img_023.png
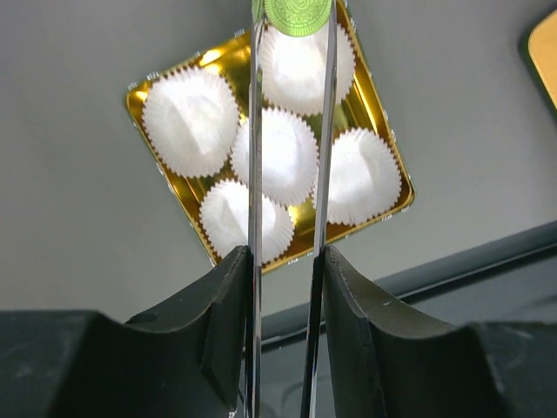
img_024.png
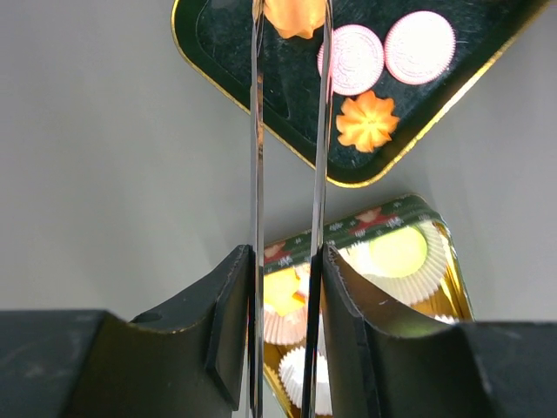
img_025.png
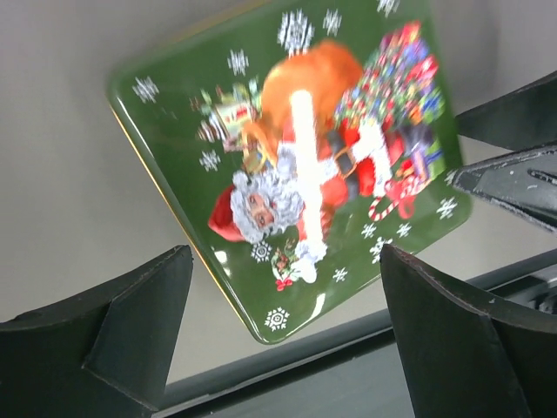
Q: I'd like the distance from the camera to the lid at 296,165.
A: 0.173 m
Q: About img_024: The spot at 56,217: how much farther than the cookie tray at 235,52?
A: 0.065 m
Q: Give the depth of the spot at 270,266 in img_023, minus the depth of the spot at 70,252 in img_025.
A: 0.085 m
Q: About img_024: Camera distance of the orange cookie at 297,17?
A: 0.219 m
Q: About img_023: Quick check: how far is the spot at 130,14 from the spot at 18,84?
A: 0.109 m
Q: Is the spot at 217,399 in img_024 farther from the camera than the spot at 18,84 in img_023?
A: no
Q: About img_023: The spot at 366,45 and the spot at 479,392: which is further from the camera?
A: the spot at 366,45
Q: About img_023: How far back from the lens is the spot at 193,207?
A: 0.281 m
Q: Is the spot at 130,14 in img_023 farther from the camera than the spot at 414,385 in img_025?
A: yes
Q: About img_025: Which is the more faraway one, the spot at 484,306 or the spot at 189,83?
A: the spot at 189,83
